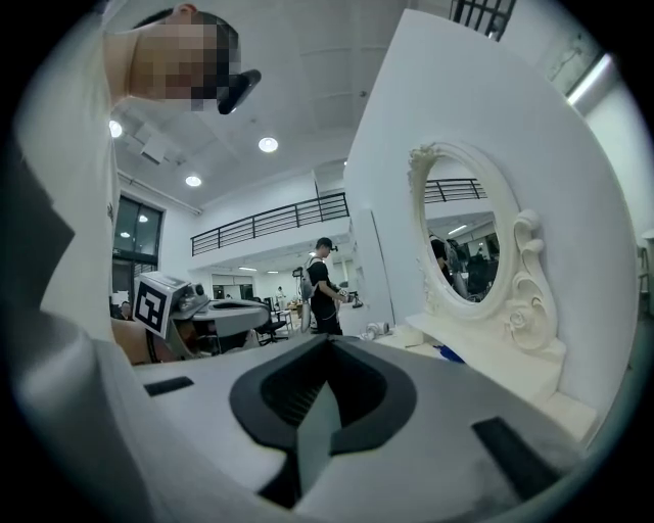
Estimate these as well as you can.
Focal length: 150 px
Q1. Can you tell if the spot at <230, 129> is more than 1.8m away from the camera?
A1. Yes

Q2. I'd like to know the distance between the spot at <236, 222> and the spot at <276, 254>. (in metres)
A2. 1.79

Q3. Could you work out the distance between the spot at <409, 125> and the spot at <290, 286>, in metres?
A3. 5.72

